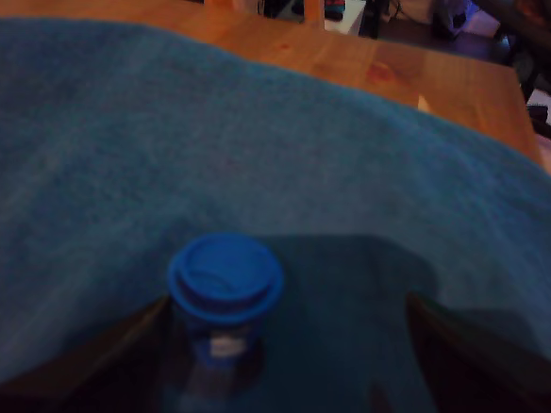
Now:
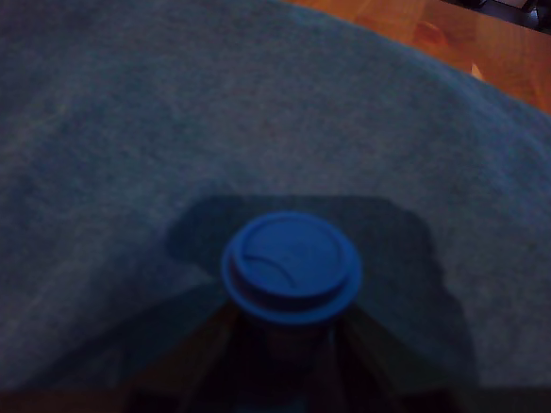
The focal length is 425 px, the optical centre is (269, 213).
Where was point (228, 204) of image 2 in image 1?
[197, 230]
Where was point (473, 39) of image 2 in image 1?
[420, 74]
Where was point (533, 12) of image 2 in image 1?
[504, 40]
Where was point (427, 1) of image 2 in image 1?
[379, 45]
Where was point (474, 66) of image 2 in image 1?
[420, 98]
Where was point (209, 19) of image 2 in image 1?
[178, 79]
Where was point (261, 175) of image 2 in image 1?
[225, 205]
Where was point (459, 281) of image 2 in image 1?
[393, 278]
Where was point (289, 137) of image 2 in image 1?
[249, 171]
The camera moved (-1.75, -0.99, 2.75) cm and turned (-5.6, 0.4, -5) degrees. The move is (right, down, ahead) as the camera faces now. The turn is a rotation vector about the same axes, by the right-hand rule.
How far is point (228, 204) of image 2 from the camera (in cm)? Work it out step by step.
Same point in image 1: (197, 230)
Lens distortion: small
Without the rotation = (197, 230) rotated by (5.6, -0.4, 5) degrees = (194, 182)
Disparity in x = 194 − 228 = -34 px
Pixels from centre = 194 − 269 = -75 px
Depth = (focal length × move right − pixels from centre × move ahead) / disparity = (425 × (-1.75) − (-75) × 2.75) / (-34) = (-743.75 − (-206.25)) / (-34) = -537.5 / (-34) = 15.8 cm
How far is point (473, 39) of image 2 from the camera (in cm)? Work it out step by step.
Same point in image 1: (420, 74)
Lens distortion: small
Without the rotation = (420, 74) rotated by (5.6, -0.4, 5) degrees = (436, 41)
Disparity in x = 436 − 473 = -37 px
Pixels from centre = 436 − 269 = 167 px
Depth = (focal length × move right − pixels from centre × move ahead) / disparity = (425 × (-1.75) − 167 × 2.75) / (-37) = (-743.75 − 459.25) / (-37) = -1203 / (-37) = 32.5 cm
